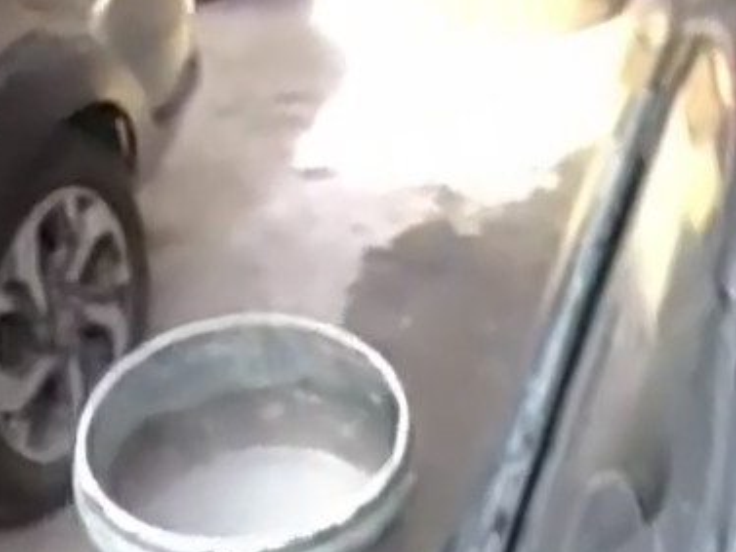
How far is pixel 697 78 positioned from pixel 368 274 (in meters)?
1.501

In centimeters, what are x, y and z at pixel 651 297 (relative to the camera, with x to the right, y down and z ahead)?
(22.9, 1.7, 121.4)

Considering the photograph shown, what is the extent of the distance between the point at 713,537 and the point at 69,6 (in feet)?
6.270

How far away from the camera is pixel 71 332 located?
236.4cm

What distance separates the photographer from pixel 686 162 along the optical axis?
4.232ft

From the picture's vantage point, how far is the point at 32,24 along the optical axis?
221.5cm

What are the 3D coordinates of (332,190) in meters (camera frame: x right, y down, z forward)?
(-0.067, -0.165, 2.921)

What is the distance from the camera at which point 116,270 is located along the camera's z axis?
2.351m

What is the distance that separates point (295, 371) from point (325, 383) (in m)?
0.031

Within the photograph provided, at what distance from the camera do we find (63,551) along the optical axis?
229.6 cm

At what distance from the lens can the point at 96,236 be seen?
2260mm

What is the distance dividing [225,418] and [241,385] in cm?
6.1

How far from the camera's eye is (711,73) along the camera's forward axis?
1.333 m

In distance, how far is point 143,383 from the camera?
1402 mm

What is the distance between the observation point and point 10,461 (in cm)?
224.2

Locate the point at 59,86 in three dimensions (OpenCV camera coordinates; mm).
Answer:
(-401, -246, 1987)

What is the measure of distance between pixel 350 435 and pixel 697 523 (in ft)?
3.064

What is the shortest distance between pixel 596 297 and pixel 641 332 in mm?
116
